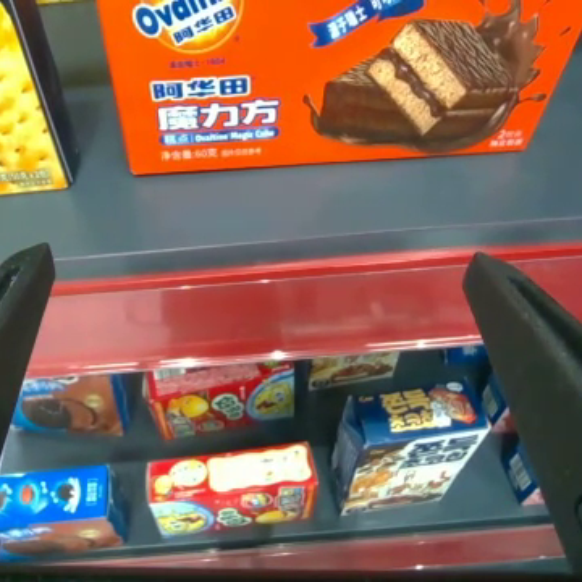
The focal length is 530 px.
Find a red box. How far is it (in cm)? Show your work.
Location: (243, 487)
Edge pixels: (149, 500), (317, 479)
Apparent size = √((317 − 149)² + (500 − 479)²) = 169 px
Physical size ≈ 14.1 cm
Depth = focal length × physical size / apparent size = 530 × 14.1 / 169 = 44.2 cm
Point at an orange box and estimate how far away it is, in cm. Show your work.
Location: (261, 83)
Edge pixels: (115, 87), (553, 87)
Apparent size = 553 − 115 = 438 px
Physical size ≈ 16.9 cm
Depth = focal length × physical size / apparent size = 530 × 16.9 / 438 = 20.4 cm
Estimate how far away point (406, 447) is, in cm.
40.5
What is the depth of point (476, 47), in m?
0.194
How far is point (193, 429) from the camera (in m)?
0.533
